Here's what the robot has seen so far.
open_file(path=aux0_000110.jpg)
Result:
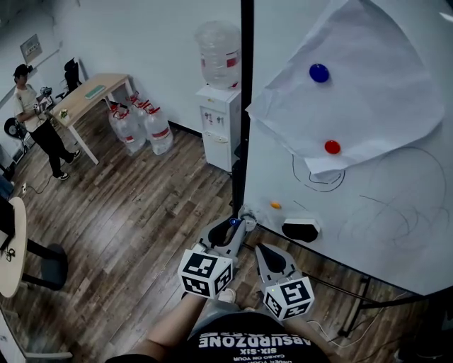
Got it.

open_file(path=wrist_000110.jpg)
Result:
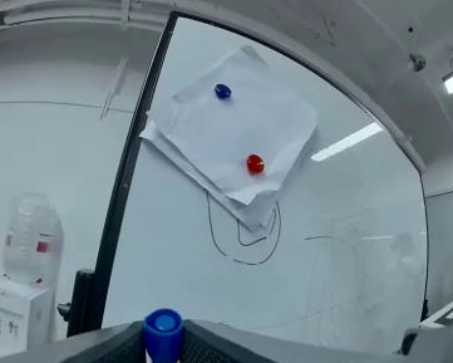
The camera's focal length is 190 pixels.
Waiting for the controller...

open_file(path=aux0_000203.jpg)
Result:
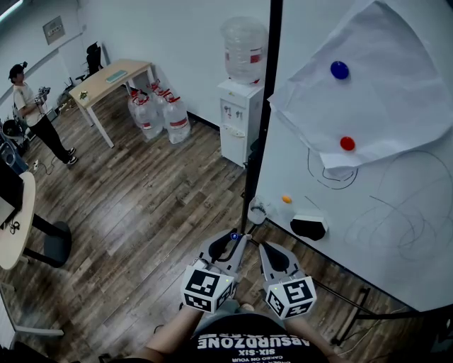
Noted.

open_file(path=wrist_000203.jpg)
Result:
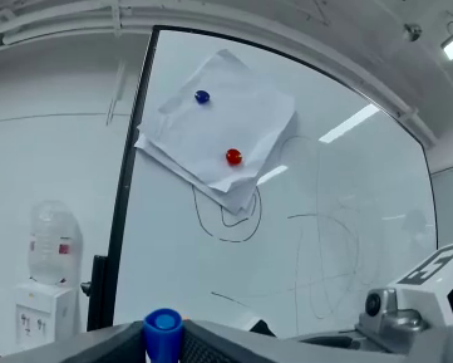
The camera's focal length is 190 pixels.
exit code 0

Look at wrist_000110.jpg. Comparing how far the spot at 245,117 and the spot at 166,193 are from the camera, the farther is the spot at 245,117.
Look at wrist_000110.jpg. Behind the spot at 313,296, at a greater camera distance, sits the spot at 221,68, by 6.7 cm.
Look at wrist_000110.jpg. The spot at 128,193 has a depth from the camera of 21.3 cm.
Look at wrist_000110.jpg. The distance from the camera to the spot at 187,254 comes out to 22.1 cm.
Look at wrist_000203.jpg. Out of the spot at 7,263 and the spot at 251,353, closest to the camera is the spot at 251,353.
